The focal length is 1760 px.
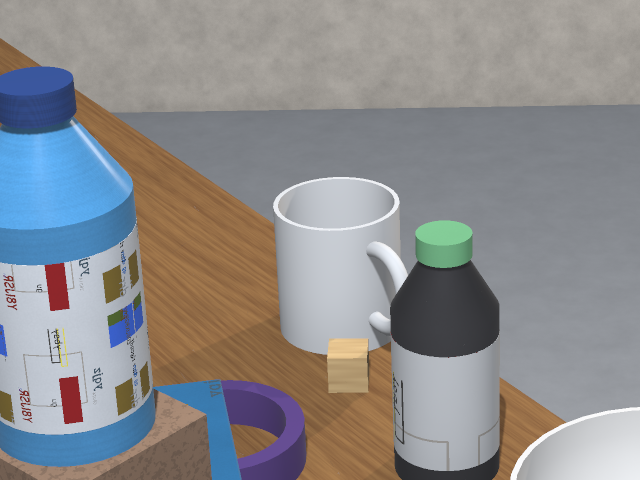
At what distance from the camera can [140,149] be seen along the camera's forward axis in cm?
141.5

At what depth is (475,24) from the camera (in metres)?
3.865

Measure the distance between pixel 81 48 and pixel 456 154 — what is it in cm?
88.9

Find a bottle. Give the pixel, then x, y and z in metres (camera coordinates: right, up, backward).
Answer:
(445, 362), at (0.066, -0.064, -0.928)

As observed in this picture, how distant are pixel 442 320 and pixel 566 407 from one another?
1923 mm

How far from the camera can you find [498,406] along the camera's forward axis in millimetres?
964

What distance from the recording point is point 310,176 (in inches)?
143.65

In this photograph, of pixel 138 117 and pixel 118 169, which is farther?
pixel 138 117

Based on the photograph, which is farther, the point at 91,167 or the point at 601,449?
the point at 601,449

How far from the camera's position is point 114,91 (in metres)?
3.990

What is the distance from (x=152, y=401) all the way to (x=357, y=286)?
0.382m

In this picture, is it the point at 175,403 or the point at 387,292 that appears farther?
the point at 387,292

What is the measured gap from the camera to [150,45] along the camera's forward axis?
3935 mm

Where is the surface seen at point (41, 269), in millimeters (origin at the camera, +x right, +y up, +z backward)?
(-104, -11, -656)

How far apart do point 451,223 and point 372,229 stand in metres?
0.143

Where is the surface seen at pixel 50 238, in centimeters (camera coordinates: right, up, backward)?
(-10.0, 0.1, -65.1)

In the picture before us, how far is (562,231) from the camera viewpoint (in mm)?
3368

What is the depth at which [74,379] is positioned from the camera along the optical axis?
0.678m
